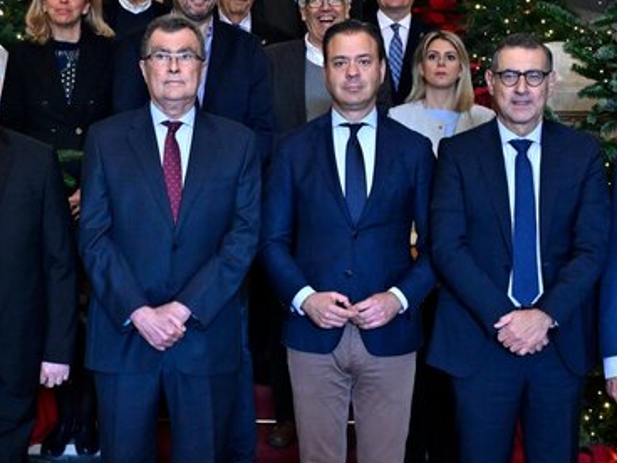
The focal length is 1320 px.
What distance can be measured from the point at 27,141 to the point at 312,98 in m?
1.57

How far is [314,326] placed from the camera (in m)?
3.87

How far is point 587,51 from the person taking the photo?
4386 millimetres

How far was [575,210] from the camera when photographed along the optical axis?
12.7 feet

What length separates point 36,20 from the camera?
4.99 meters

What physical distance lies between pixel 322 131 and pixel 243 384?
105 centimetres

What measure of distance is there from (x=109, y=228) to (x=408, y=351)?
37.6 inches

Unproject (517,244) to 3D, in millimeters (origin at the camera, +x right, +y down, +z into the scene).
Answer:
(609, 36, 3865)

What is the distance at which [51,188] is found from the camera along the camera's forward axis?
385cm

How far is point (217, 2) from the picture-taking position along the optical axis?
18.0ft

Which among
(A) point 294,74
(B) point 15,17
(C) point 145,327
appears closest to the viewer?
(C) point 145,327

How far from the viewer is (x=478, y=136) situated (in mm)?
3912

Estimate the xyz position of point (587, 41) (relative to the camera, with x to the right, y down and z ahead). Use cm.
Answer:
(93, -64, 441)

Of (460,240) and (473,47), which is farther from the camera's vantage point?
(473,47)

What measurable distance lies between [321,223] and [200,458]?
78 centimetres

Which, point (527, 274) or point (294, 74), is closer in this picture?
point (527, 274)

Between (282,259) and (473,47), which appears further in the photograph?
(473,47)

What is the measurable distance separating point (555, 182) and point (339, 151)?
0.64 m

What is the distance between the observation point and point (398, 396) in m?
3.90

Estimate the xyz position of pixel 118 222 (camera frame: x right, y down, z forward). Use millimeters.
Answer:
(-563, -27, 3885)

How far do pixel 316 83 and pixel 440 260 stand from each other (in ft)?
4.99

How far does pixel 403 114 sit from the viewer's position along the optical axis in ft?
15.5

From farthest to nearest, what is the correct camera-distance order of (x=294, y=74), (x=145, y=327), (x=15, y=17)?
(x=15, y=17) → (x=294, y=74) → (x=145, y=327)
